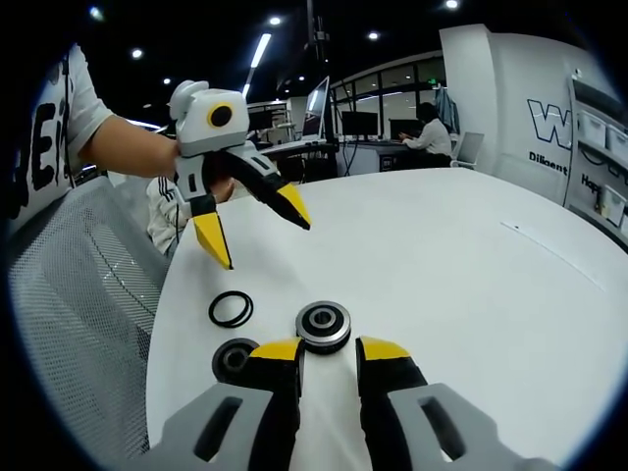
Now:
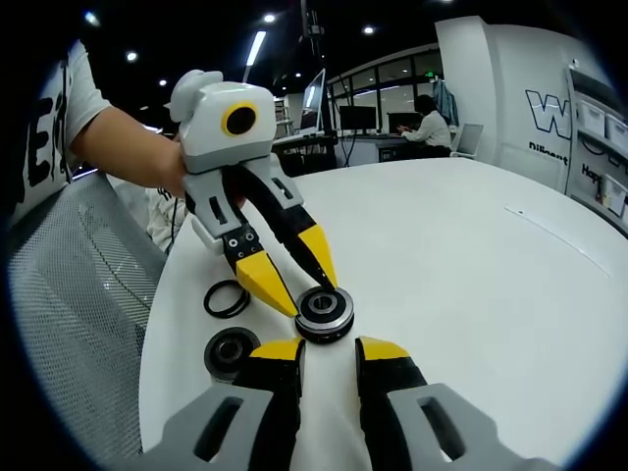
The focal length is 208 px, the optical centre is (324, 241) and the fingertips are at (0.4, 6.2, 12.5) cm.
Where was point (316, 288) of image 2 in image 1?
[316, 304]
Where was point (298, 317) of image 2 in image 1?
[299, 330]
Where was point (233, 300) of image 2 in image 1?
[237, 311]
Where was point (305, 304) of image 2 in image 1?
[306, 319]
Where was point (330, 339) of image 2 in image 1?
[329, 351]
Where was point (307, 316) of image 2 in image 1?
[308, 330]
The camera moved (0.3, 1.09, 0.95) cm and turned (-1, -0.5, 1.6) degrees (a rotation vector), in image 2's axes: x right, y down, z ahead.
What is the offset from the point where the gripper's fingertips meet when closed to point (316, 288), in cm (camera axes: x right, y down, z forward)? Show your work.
Same point in image 1: (316, 304)
Lens distortion: small
With the camera's turn undone = (316, 304) rotated by (1, 0.5, -1.6) degrees = (320, 300)
Shift in y = 300 - 288 = 12 px
Pixels from centre = 300 - 241 = 59 px
Depth = (focal length × move down - pixels from centre × move ahead) / shift = (208 × 1.09 - 59 × 0.95) / 12 = (226.72 - 56.05) / 12 = 170.67 / 12 = 14.2 cm
Right of the camera = (x - centre x) × depth / focal length = (316 - 324) × 14.2 / 208 = -0.5 cm
Down from the camera = (y - centre y) × depth / focal length = (288 - 241) × 14.2 / 208 = 3.2 cm
Offset = (right, down, depth) - fingertips = (-0.5, 3.2, 14.2) - (0.4, 6.2, 12.5) = (-0.9, -3.0, 1.7) cm
Is that point where the fingertips would close? no
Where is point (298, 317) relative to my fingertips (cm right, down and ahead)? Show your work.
Same point in image 1: (299, 330)
Lens distortion: small
With the camera's turn undone = (299, 330) rotated by (1, 0.5, -1.6) degrees = (303, 326)
Shift in y = 326 - 317 = 9 px, too small to triangulate
Depth ≈ 13.3 cm
Right of the camera ≈ -1.7 cm
Down from the camera ≈ 5.1 cm
Offset = (right, down, depth) - fingertips = (-1.7, 5.1, 13.3) - (0.4, 6.2, 12.5) = (-2.1, -1.1, 0.8) cm
Is that point where the fingertips would close? maybe
